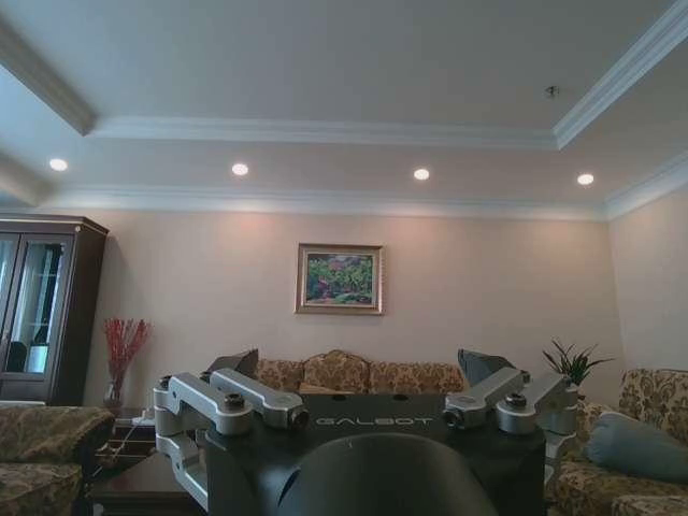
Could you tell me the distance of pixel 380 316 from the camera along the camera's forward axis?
3.828m

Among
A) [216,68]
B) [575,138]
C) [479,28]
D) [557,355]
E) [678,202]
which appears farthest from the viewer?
[557,355]

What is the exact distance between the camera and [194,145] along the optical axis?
3.213 metres

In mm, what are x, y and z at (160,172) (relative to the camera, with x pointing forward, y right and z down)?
(3715, -1573, -782)

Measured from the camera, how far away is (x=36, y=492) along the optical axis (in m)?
1.716

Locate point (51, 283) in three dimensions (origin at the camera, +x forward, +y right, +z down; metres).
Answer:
(3.465, -2.386, 0.188)

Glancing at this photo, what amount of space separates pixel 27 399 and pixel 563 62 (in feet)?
14.267

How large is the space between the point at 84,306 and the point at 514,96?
374.3cm

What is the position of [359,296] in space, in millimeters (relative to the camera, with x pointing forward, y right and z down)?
(3858, 194, 324)

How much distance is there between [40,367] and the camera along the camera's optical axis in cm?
332.3

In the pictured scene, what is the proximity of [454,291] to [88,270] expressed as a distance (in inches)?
128.67

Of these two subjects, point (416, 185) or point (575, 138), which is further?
point (416, 185)

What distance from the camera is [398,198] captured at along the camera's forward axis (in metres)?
4.094

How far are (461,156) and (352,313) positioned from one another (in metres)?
1.634

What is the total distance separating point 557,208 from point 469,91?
202.4 centimetres

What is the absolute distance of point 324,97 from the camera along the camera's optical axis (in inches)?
109.48

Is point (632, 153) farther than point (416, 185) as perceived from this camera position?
No

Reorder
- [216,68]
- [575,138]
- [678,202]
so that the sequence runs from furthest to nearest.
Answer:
[678,202]
[575,138]
[216,68]

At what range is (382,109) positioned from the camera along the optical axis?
9.529 feet

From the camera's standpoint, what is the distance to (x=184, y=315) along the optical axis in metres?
3.791

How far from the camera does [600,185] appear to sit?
3.762 metres

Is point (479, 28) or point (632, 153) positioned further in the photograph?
point (632, 153)

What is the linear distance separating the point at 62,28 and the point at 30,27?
16.9 cm
